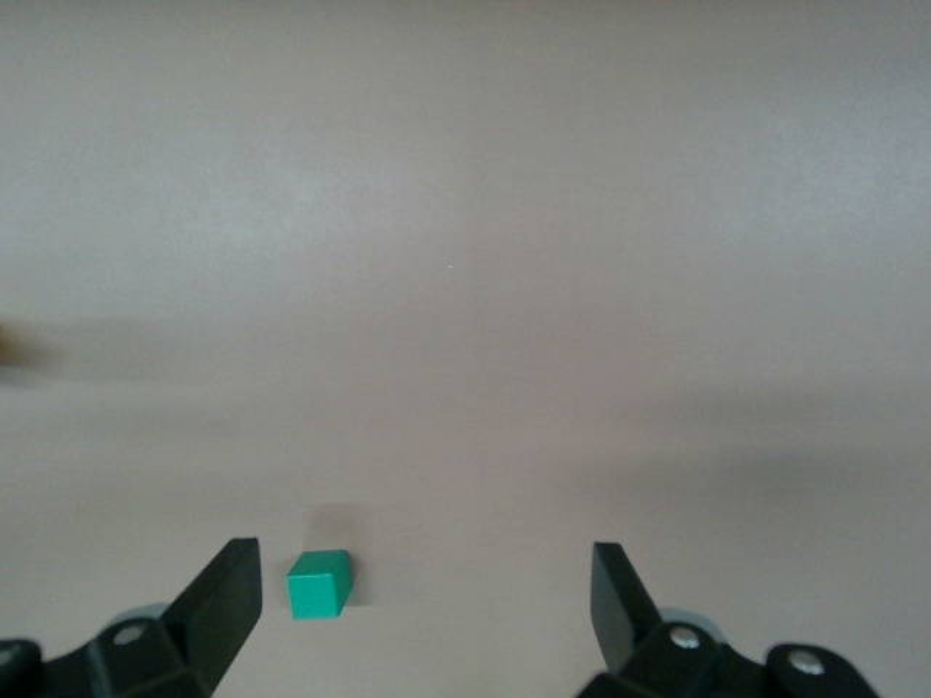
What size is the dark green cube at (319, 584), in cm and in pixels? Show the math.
True size ~ 6.5 cm
Endpoints: (318, 552), (321, 619)
Apparent size = sqrt((321 - 318)**2 + (619 - 552)**2) = 67 px
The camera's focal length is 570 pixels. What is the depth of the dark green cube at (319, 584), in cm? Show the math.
Distance from the camera = focal length * true size / apparent size = 570 * 6.5 / 67 = 55.3 cm
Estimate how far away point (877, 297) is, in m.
0.538
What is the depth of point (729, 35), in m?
0.512
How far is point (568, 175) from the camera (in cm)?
53.8
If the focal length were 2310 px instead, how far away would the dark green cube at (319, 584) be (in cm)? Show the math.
Distance from the camera = focal length * true size / apparent size = 2310 * 6.5 / 67 = 224.1 cm
